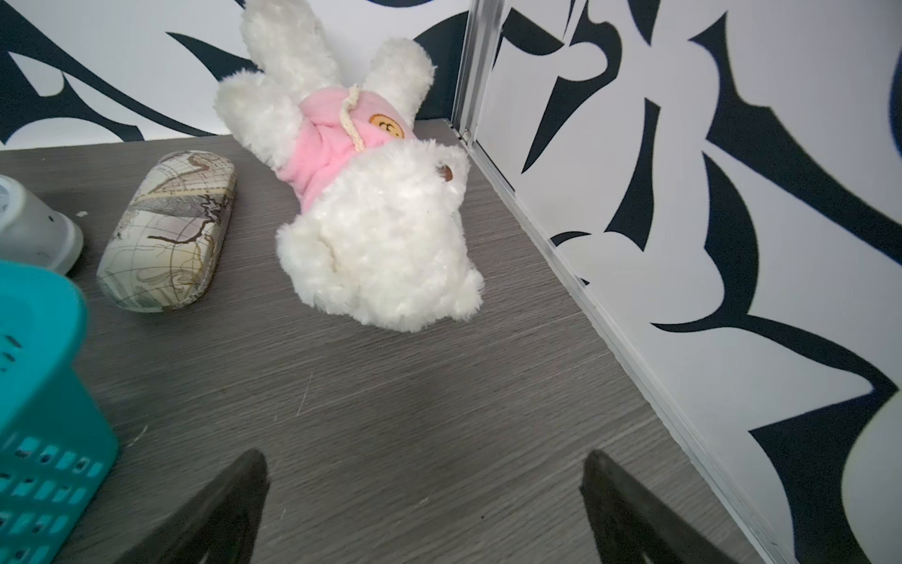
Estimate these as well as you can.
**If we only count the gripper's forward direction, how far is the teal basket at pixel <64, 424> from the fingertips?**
approximately 2.9 centimeters

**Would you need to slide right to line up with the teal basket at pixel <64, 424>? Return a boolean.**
false

